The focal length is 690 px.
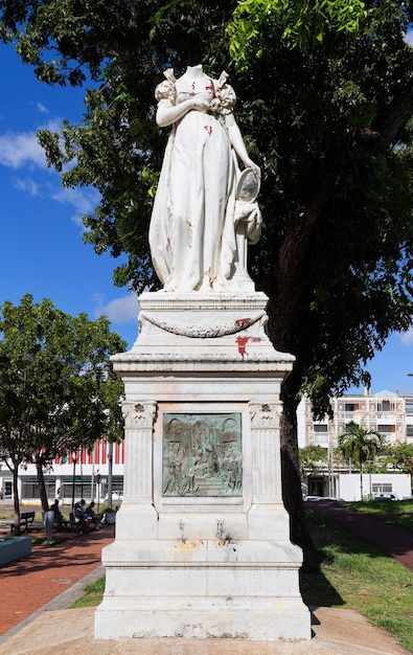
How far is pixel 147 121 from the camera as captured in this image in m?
11.7

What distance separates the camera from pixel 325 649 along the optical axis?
5.38 metres

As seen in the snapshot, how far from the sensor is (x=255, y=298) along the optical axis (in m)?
6.70

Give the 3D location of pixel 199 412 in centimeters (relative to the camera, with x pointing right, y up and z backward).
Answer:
(-7, -78, -631)

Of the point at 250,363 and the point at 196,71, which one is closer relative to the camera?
the point at 250,363

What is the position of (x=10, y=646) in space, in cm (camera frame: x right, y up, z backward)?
(-169, -275, -596)

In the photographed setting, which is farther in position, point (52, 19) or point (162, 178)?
point (52, 19)

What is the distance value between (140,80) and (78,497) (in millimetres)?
52460

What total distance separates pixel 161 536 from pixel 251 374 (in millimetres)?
1631

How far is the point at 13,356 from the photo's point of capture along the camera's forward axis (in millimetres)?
22891

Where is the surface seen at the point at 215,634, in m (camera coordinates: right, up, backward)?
(0.08, -2.48, -5.57)

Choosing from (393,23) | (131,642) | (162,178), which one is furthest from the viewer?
(393,23)

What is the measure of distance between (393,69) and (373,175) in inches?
86.7

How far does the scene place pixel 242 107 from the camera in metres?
10.7

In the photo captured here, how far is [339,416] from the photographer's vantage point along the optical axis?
67188mm

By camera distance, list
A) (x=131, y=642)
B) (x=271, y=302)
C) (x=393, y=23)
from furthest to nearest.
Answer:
(x=271, y=302), (x=393, y=23), (x=131, y=642)

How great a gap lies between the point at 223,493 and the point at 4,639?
3119 mm

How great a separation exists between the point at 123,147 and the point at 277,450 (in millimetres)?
9712

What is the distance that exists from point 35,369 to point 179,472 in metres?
18.2

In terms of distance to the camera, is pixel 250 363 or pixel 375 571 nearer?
pixel 250 363

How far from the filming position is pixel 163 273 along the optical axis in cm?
728

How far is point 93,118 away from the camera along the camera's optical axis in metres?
14.8

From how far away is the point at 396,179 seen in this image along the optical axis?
482 inches
